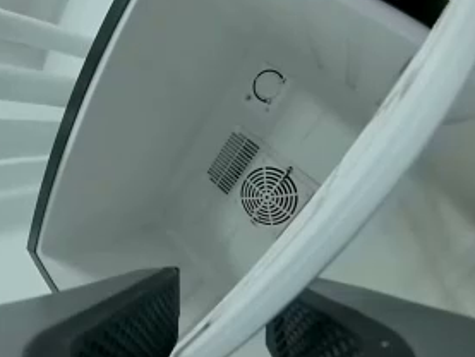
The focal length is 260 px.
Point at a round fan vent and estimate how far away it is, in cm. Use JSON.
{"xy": [268, 191], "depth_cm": 34.3}
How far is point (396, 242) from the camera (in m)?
0.27
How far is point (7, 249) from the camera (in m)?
0.61
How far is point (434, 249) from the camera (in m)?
0.25
